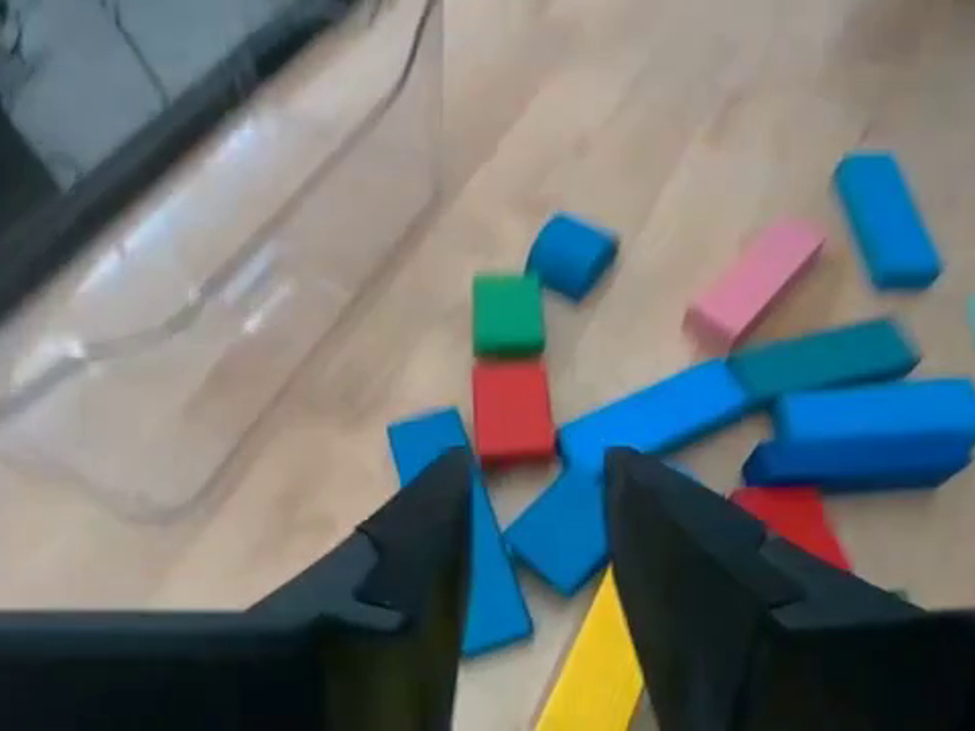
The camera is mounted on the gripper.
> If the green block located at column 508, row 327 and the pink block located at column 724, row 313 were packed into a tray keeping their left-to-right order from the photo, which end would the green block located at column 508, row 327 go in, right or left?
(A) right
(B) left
B
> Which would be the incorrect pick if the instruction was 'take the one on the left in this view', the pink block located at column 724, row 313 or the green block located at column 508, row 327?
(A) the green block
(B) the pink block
B
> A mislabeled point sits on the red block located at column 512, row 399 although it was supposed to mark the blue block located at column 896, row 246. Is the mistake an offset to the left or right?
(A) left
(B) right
A
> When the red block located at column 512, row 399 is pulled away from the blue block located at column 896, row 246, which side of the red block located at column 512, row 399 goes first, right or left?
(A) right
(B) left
B
